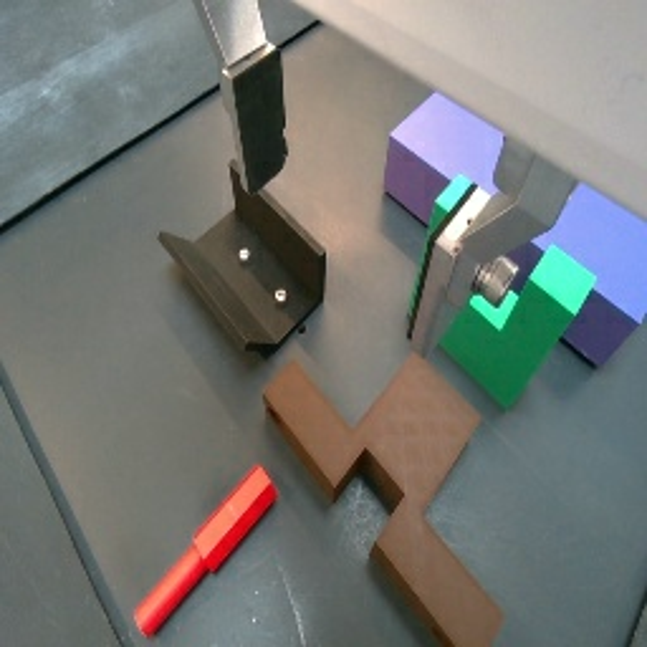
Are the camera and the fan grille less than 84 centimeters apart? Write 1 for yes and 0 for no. Can't see any fan grille.
Give a pixel on the dark fixture, and its distance along the optical axis in cm. (248,274), 35.9 centimeters
What's the as-the-crow-flies distance from pixel (79,539) to pixel (557,529)? ~33.1 centimeters.
